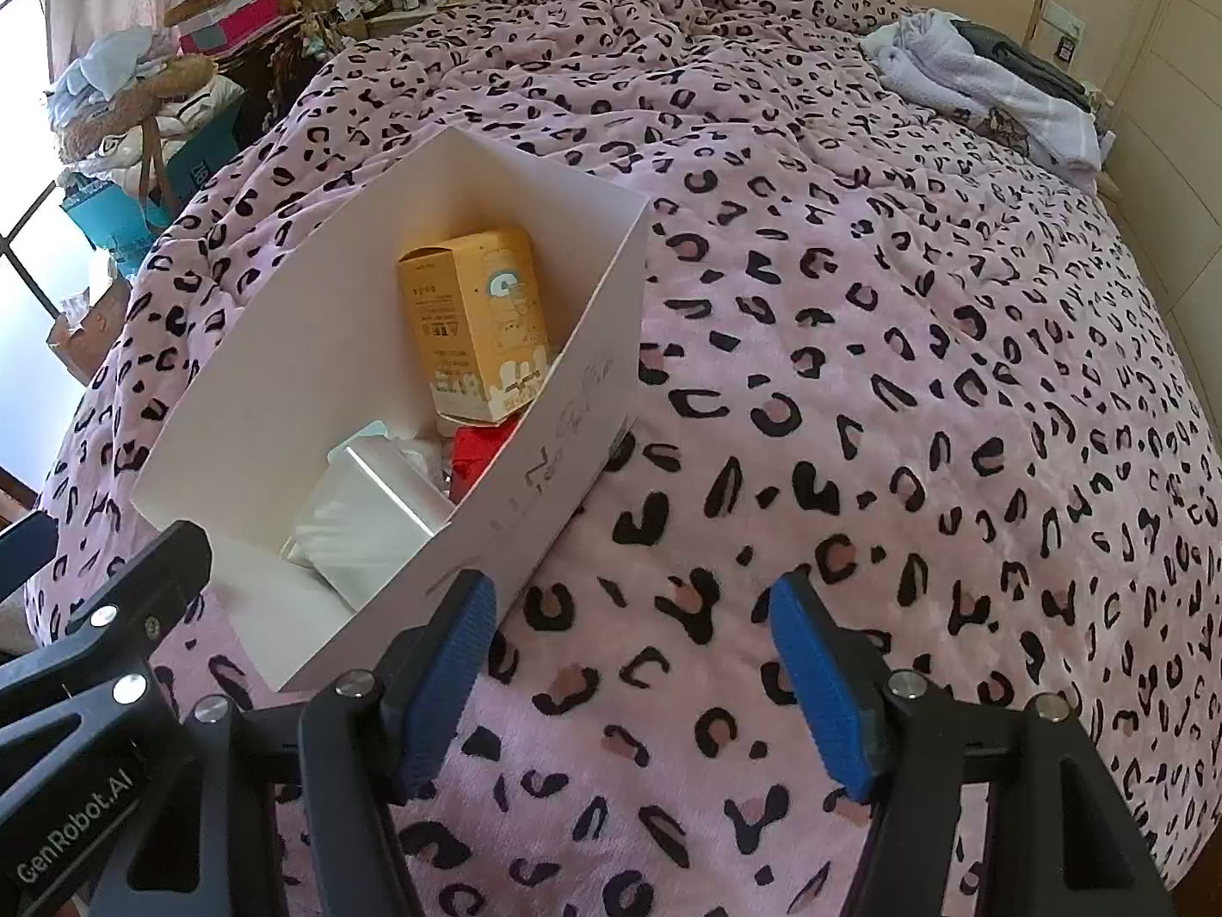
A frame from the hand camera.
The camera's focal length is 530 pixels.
Query: Edge to edge, how wide is the orange box at (470,294)? (in cm) Round it.
Result: around 6 cm
Query: In the actual world, the white box at (317,360) is how far from the orange box at (470,294)? (in cm) Round it.
Result: around 7 cm
Query: Find the distance between the white box at (317,360) and the camera. (in cm) Round it.
Result: around 20 cm
